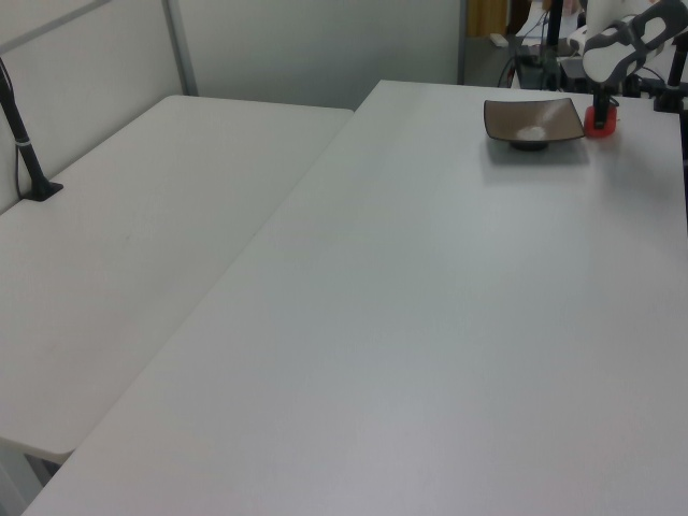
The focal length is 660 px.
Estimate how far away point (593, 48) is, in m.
1.226
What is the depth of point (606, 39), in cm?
120.6
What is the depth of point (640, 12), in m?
1.224
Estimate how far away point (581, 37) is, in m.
1.394
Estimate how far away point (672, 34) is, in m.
1.079
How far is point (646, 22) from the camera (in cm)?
110.1
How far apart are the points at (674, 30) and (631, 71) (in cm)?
15.9
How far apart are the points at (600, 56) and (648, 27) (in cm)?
12.0
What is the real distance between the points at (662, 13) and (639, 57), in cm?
9.9
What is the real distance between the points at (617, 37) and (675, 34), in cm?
10.6
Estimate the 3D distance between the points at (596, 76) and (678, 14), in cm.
21.2
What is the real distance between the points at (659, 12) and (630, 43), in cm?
8.2
